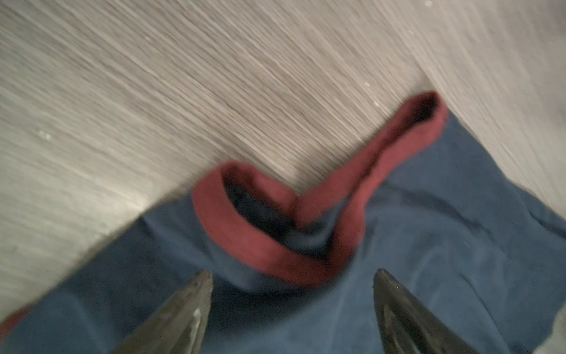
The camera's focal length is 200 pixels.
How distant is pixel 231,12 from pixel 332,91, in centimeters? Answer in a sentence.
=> That's roughly 7.2 centimetres.
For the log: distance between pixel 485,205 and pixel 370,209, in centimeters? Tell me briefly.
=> Straight line: 14.2 centimetres.
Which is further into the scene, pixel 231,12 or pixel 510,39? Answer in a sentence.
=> Pixel 510,39, it's more distant.
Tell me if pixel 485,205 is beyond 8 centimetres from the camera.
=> yes
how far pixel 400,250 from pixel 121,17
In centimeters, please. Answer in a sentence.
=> It comes to 23.3 centimetres.
